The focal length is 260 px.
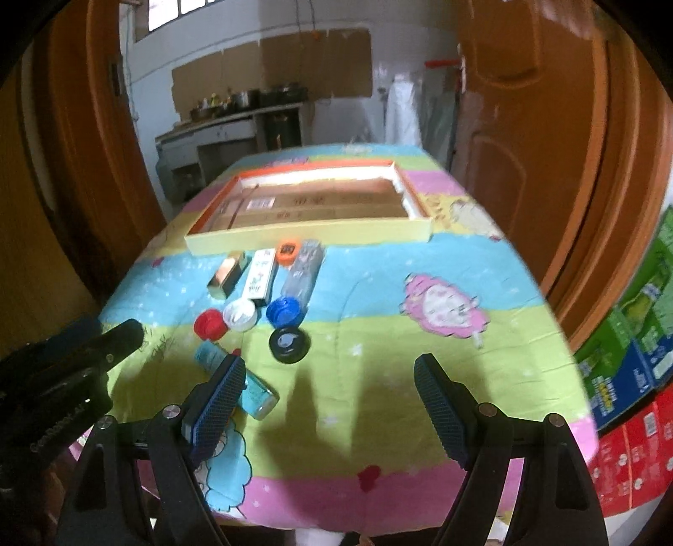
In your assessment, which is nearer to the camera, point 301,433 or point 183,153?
point 301,433

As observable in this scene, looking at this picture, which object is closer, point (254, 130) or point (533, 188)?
point (533, 188)

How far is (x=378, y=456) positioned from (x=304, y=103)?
6.096 ft

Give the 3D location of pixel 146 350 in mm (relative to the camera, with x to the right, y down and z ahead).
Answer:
(-182, 61, 202)

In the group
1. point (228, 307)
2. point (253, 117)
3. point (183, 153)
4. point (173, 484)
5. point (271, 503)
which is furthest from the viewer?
point (183, 153)

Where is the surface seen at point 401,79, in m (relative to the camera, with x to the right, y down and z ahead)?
(0.575, -1.725, 1.572)

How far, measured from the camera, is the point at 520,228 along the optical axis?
572 millimetres

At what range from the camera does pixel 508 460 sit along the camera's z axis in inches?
1.85

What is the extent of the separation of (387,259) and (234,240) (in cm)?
17.6

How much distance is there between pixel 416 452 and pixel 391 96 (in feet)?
5.324

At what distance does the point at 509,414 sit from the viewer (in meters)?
0.140

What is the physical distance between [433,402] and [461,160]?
4.015 feet

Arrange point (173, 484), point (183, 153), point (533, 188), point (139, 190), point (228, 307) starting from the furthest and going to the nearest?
point (183, 153), point (533, 188), point (139, 190), point (228, 307), point (173, 484)

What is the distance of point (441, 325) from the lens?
0.204 m

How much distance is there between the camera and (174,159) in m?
1.615

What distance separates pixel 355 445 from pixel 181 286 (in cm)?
24.7

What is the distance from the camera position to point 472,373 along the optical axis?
169 mm

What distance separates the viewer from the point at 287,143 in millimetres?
1648

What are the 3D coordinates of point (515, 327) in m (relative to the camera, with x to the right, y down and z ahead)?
(0.169, 0.037, 0.193)

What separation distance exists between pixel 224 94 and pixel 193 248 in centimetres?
227.4

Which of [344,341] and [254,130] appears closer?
[344,341]

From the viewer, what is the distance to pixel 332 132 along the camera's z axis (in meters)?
1.885

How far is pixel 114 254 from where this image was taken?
0.288m
